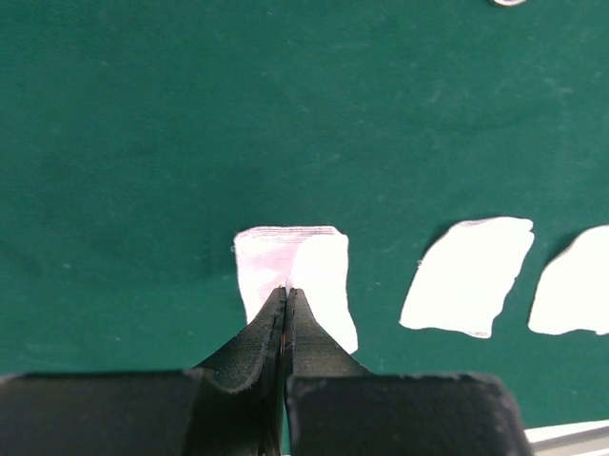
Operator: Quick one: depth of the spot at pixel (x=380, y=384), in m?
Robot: 0.033 meters
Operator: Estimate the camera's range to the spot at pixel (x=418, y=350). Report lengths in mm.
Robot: 207 millimeters
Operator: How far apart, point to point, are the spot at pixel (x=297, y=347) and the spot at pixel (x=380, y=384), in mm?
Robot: 56 millimeters
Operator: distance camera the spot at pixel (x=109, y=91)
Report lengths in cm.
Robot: 11.8 centimeters
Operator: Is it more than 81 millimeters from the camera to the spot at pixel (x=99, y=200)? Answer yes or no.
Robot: yes
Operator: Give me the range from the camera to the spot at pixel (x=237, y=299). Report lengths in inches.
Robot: 6.7 inches
